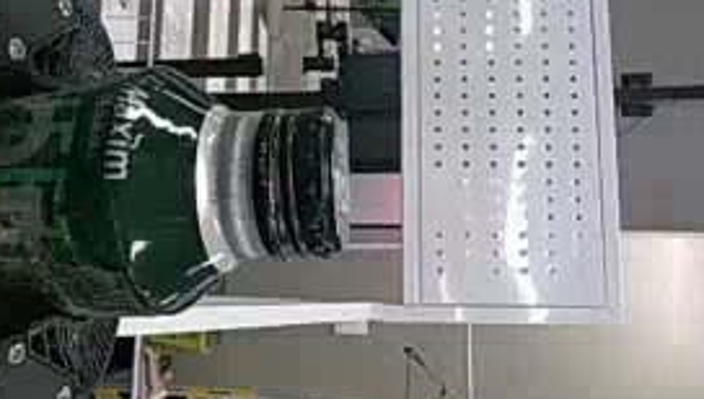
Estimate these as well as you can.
As seen in the photo, which lies farther from the camera: the spot at pixel (531, 213) or the spot at pixel (650, 351)? Tell me briefly.
The farther one is the spot at pixel (650, 351).
I want to know how far the spot at pixel (531, 213) is from the spot at pixel (591, 353). [m] Tell me briefly.
About 1.80 m, straight-line.
The spot at pixel (689, 387) from the spot at pixel (648, 9), distance? [m] Tell me briefly.
About 1.85 m apart.
The spot at pixel (462, 107) — depth? [m] Tell me briefly.
Estimated at 0.53 m.
